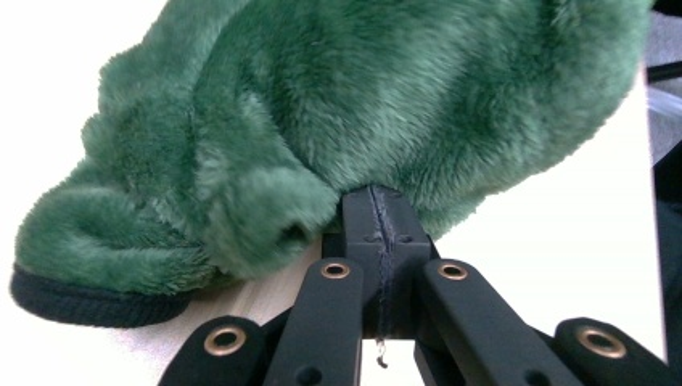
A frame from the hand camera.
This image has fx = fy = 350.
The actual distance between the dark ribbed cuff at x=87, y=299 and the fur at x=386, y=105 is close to four inches.
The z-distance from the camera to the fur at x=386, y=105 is four inches.
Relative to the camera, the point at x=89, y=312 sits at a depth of four inches.
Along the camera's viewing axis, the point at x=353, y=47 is four inches out.
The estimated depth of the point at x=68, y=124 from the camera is five inches.
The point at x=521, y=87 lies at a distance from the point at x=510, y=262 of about three inches.
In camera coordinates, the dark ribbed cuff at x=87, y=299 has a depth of four inches.
